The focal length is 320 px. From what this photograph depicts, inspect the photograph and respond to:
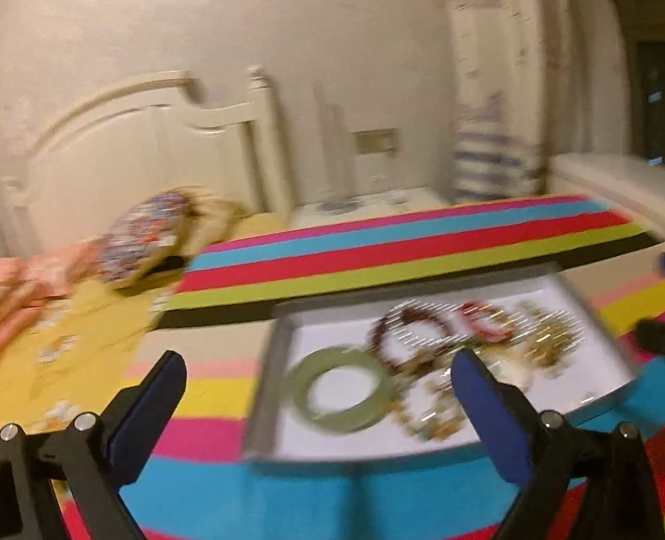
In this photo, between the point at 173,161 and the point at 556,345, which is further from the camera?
the point at 173,161

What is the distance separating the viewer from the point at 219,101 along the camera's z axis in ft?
3.35

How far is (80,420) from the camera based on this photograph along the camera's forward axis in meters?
0.06

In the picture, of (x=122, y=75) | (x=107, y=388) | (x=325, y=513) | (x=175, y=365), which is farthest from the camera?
(x=122, y=75)

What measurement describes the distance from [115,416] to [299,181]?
3.846 feet

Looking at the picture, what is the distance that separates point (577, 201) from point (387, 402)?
576mm

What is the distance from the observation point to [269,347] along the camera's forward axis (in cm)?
26.3

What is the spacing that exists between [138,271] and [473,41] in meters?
1.17

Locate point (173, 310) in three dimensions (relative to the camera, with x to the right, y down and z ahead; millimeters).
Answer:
(-210, 54, 386)

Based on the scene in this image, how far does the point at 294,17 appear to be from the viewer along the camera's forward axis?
0.88 meters

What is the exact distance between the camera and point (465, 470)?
16.0 cm

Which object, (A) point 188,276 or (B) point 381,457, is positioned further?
(A) point 188,276

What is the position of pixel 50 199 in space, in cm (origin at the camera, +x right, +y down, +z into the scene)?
(-139.4, -34.3, 110.2)

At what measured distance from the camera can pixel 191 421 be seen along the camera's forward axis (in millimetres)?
225

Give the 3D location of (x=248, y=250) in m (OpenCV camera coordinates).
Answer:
(-0.138, -0.032, 0.519)

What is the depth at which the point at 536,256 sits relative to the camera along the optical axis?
0.36 m

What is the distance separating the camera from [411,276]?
1.210 feet

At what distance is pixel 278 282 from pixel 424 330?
0.20 metres

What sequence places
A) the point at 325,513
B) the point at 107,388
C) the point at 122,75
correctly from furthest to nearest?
the point at 122,75 > the point at 107,388 > the point at 325,513

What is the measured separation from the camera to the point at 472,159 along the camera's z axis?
858 mm

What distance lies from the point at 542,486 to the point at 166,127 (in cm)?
131.0

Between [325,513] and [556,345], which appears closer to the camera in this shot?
[325,513]

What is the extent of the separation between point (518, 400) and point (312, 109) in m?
1.16
